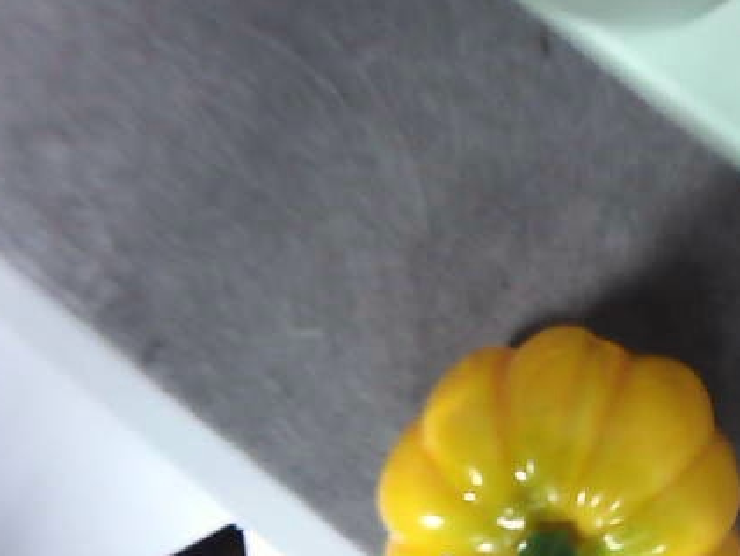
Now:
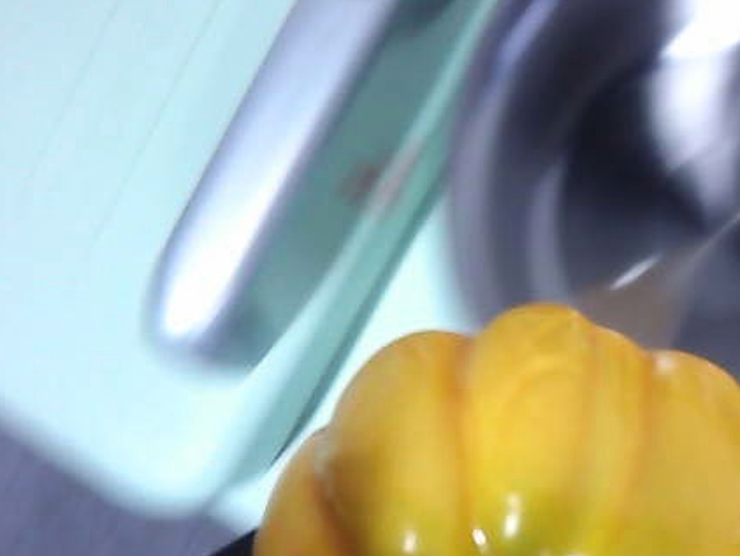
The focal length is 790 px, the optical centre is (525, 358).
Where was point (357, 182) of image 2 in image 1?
out of view
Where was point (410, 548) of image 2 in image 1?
moved
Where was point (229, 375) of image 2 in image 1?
out of view
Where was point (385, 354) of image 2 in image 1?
moved
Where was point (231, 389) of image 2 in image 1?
out of view
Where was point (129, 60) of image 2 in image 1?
out of view
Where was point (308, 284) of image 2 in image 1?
out of view
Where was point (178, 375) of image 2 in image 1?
out of view
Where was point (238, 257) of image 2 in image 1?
out of view
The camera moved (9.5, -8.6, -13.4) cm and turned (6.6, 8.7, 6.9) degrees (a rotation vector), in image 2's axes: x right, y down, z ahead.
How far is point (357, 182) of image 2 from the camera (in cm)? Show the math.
Same point in image 1: out of view, so can't triangulate
Depth by eye: about 23.0 cm
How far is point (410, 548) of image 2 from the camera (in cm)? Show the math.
Same point in image 1: it moved, so can't triangulate
Depth by eye: about 9.6 cm
